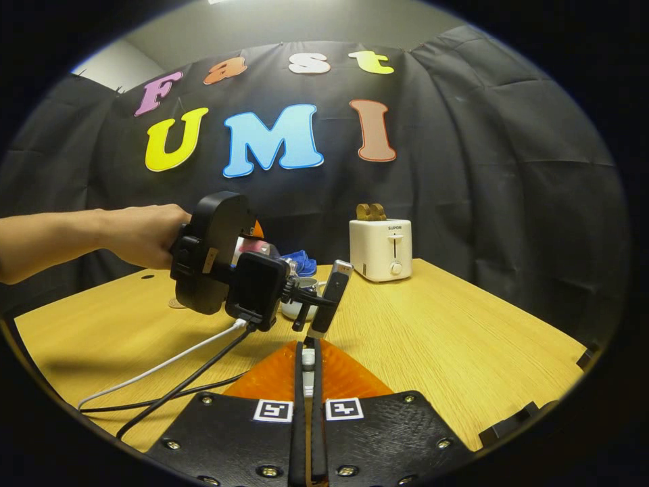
<question>i need the depth for the point at (431,112)
In inches, please. Roughly is fine. Answer in a sentence.</question>
<answer>In this image, the depth of the point at (431,112) is roughly 26 inches.</answer>
<question>When you look at this photo, can you tell me which of the two, the point at (309,100) or the point at (186,376), is positioned farther away from the camera that took it? Answer in a sentence.</question>
<answer>Between the point at (309,100) and the point at (186,376), the more distant from the lens is the point at (309,100).</answer>
<question>How far do you reckon the point at (415,108) is from the point at (186,376)? In inches, please. Roughly is fine. Answer in a sentence.</question>
<answer>The distance from the point at (415,108) to the point at (186,376) is 45 inches.</answer>
<question>Find the depth of the point at (219,99). In inches, please. Roughly is fine. Answer in a sentence.</question>
<answer>The image puts the point at (219,99) at a depth of 25 inches.</answer>
<question>How far away from the viewer does the point at (449,199) sit? In inches, please. Roughly is fine. Answer in a sentence.</question>
<answer>The estimated depth of the point at (449,199) from the camera is 27 inches.</answer>
<question>How far into the scene is the point at (366,93), counting from the camera? In inches, please. Roughly is fine. Answer in a sentence.</question>
<answer>The range from the camera to the point at (366,93) is 27 inches.</answer>
